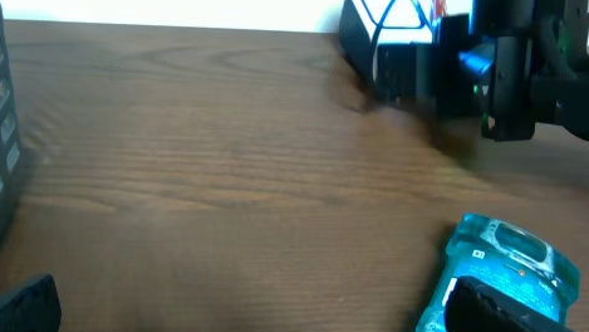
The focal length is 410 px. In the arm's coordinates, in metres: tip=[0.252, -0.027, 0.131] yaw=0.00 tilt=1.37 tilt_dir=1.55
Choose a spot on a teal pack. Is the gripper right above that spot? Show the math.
Teal pack: at (496, 253)
Where the gripper would land: below the picture
Gap right in the picture ≈ 0.166 m
Gap up in the picture ≈ 0.107 m
Picture right, in the arm's axes = (cos(yaw), sin(yaw)) = (cos(0.00), sin(0.00)) = (1.000, 0.000)
Picture up, in the arm's axes = (-sin(yaw), cos(yaw)) = (0.000, 1.000)
Move = gap right × picture right + gap up × picture up = 0.166 × (1.000, 0.000) + 0.107 × (0.000, 1.000) = (0.166, 0.107) m
New position = tip + move = (0.252, -0.027) + (0.166, 0.107) = (0.418, 0.080) m
Distance to move = √(0.166² + 0.107²) = 0.197 m
Lined up (within 0.02 m)? 0.197 ≥ 0.02, so no
